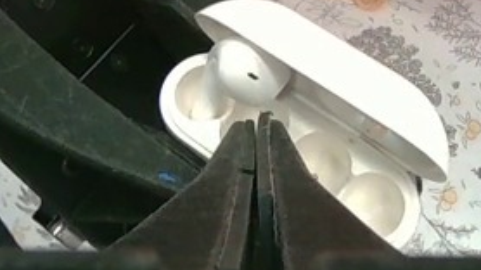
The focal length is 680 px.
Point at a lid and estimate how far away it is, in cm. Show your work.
Position in the image: (338, 78)
Edge pixels: (222, 2), (448, 152)
Apparent size = √((448 − 222)² + (152 − 2)²) = 271 px
Physical size ≈ 5.9 cm
Distance = focal length × physical size / apparent size = 680 × 5.9 / 271 = 14.8 cm
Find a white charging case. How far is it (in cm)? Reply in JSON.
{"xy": [369, 135], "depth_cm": 14.8}
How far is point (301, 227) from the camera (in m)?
0.086
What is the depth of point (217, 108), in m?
0.161
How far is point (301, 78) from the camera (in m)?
0.148
